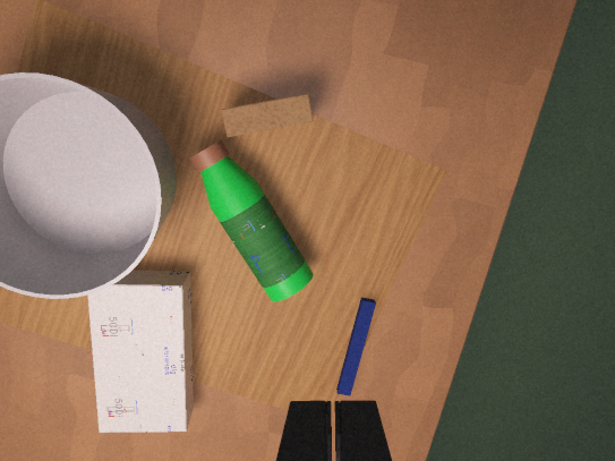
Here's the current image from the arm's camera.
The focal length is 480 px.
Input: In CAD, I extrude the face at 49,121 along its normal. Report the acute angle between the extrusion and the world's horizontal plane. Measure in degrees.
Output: 90
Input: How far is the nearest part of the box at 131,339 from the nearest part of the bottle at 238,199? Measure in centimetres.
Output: 5.2
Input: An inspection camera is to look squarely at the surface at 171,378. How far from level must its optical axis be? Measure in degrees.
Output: 90
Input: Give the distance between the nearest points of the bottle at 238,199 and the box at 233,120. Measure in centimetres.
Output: 0.8
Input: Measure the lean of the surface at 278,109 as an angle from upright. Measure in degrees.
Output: 90
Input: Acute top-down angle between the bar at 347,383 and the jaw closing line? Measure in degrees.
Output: 76
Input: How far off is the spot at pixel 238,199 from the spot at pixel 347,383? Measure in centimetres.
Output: 21.3
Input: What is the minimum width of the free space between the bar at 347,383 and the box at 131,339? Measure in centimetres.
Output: 13.9
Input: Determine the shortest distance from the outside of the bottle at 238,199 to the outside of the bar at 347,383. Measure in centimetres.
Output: 5.7
